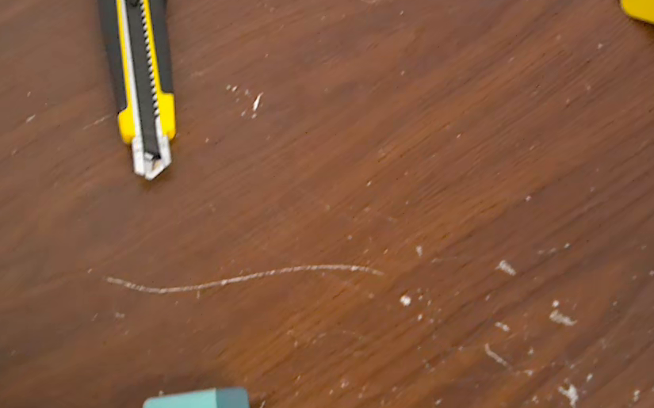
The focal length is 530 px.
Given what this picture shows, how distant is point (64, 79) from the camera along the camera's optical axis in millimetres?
304

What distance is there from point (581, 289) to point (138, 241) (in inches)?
9.11

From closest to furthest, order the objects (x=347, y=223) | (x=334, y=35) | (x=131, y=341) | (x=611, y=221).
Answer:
1. (x=131, y=341)
2. (x=347, y=223)
3. (x=611, y=221)
4. (x=334, y=35)

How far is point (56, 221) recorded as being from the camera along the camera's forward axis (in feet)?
0.86

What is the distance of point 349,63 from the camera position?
341mm

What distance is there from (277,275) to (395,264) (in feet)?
0.20

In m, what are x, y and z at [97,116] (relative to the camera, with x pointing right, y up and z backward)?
(-0.128, 0.043, -0.296)

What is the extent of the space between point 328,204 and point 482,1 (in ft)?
0.56

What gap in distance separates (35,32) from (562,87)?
12.20 inches

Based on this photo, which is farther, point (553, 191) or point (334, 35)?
point (334, 35)

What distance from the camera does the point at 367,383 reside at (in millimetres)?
253

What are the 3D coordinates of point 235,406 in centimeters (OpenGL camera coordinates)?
(-3.8, -8.0, -21.0)

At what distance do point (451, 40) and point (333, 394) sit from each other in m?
0.22

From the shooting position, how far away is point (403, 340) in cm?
26.6

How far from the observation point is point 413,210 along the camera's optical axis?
0.30m

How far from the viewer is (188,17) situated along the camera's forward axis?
0.34 meters

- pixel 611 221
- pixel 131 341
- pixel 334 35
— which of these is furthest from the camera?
pixel 334 35

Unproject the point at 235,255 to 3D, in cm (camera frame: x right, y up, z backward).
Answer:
(-4.8, -2.6, -27.2)

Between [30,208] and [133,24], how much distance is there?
0.365 feet

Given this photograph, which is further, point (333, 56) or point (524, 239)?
point (333, 56)

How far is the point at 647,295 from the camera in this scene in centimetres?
30.2

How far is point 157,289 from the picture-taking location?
0.26 metres

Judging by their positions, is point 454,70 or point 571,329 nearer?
point 571,329
